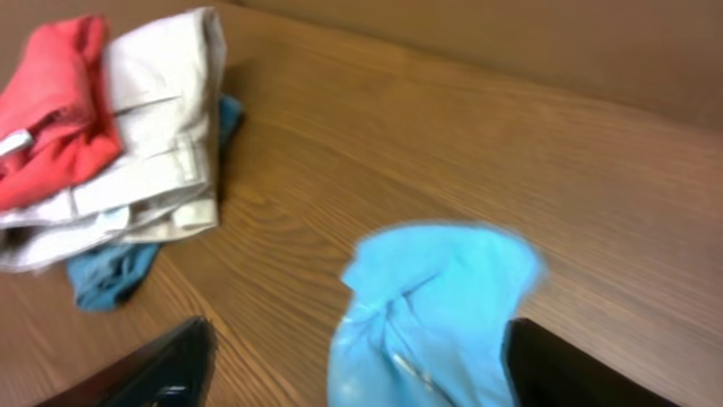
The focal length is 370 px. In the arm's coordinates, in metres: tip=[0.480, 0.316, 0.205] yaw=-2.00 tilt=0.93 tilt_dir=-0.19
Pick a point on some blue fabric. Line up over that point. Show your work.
Blue fabric: at (441, 278)
Spot straight below the gripper: (446, 369)
Gap right in the picture ≈ 0.003 m
Gap up in the picture ≈ 0.071 m
Picture right, in the arm's axes = (cos(yaw), sin(yaw)) = (cos(-2.00), sin(-2.00)) = (-0.416, -0.909)
Picture up, in the arm's axes = (-sin(yaw), cos(yaw)) = (0.909, -0.416)
Move = gap right × picture right + gap up × picture up = 0.003 × (-0.416, -0.909) + 0.071 × (0.909, -0.416) = (0.063, -0.032) m
New position = tip + move = (0.480, 0.316) + (0.063, -0.032) = (0.543, 0.284) m
Distance to move = √(0.063² + (-0.032)²) = 0.071 m
Lined up to begin with (within 0.02 m)? 0.071 ≥ 0.02, so no
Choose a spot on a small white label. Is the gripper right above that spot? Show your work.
Small white label: at (18, 139)
Spot straight below the gripper: (446, 369)
Gap right in the picture ≈ -0.369 m
Gap up in the picture ≈ 0.198 m
Picture right, in the arm's axes = (cos(yaw), sin(yaw)) = (cos(-2.00), sin(-2.00)) = (-0.416, -0.909)
Picture up, in the arm's axes = (-sin(yaw), cos(yaw)) = (0.909, -0.416)
Move = gap right × picture right + gap up × picture up = -0.369 × (-0.416, -0.909) + 0.198 × (0.909, -0.416) = (0.333, 0.253) m
New position = tip + move = (0.480, 0.316) + (0.333, 0.253) = (0.813, 0.569) m
Distance to move = √(0.333² + 0.253²) = 0.418 m
Lined up (within 0.02 m)? 0.418 ≥ 0.02, so no
